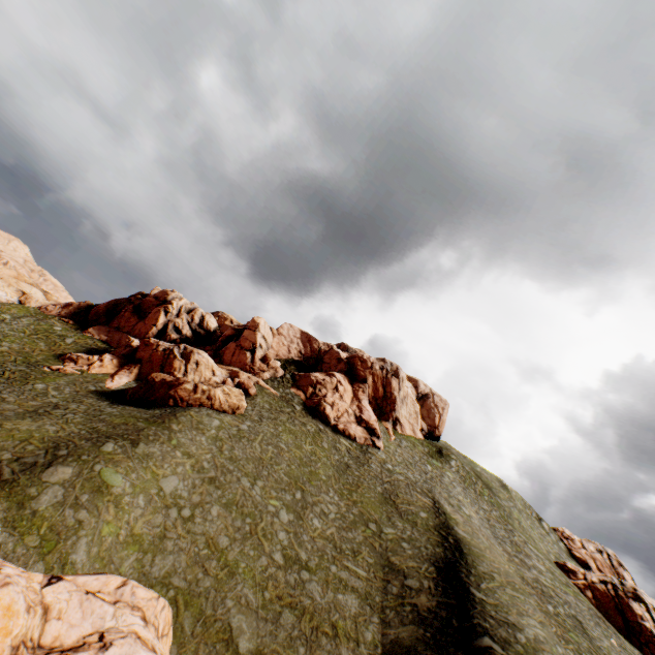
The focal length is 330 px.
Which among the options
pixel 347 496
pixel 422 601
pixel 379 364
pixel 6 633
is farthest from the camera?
pixel 379 364

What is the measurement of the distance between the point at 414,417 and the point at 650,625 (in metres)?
34.7

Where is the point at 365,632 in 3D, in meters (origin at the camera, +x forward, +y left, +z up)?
(18.69, -2.15, -17.45)

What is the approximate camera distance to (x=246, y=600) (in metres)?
18.0

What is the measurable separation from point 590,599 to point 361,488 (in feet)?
104

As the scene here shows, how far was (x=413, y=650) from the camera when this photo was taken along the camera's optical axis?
1756 cm

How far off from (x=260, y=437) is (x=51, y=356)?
1003 inches

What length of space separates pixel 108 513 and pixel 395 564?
1979 cm

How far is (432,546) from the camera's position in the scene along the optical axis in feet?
90.1

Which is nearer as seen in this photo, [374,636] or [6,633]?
[6,633]

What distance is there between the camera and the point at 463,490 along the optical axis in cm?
4808

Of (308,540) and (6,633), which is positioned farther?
(308,540)

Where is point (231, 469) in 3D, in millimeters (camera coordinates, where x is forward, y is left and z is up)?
(26983, 7813, -11734)

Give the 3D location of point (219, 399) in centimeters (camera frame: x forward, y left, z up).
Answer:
(3370, 1101, -746)

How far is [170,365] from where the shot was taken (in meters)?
39.8

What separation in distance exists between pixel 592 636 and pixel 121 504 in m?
41.0

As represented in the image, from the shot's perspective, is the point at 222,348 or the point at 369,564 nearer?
the point at 369,564

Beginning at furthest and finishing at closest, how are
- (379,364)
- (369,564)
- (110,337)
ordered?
(379,364)
(110,337)
(369,564)

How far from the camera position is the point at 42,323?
43.0m

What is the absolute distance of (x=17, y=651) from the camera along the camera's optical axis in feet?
27.5

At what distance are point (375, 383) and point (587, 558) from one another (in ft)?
157

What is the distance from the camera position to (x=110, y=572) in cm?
1598

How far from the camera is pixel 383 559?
2522 cm
